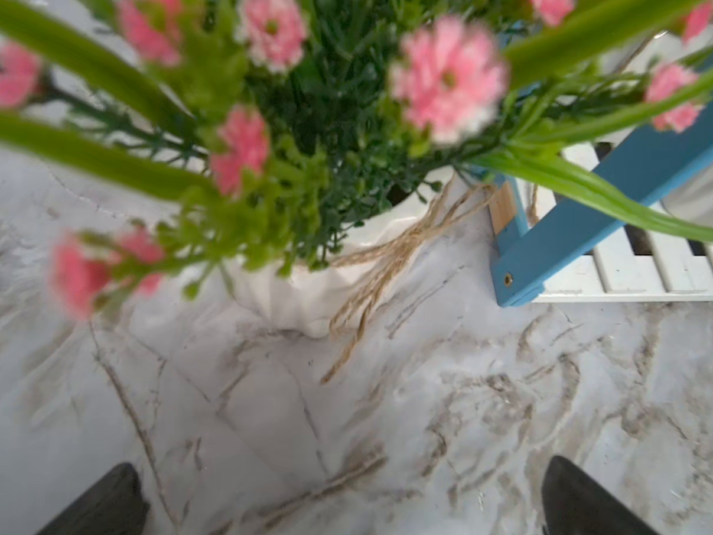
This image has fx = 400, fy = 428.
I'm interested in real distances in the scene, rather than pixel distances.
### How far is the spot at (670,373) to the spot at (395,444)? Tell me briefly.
About 13.6 cm.

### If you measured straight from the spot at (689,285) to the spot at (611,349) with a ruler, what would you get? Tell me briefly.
It's about 4.6 cm.

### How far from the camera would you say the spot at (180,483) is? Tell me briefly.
Around 14.8 cm.

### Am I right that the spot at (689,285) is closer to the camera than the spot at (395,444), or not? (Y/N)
N

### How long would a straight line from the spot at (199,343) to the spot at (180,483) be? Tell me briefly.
Looks like 4.8 cm.

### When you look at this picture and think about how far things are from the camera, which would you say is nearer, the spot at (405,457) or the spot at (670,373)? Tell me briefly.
The closer one is the spot at (405,457).

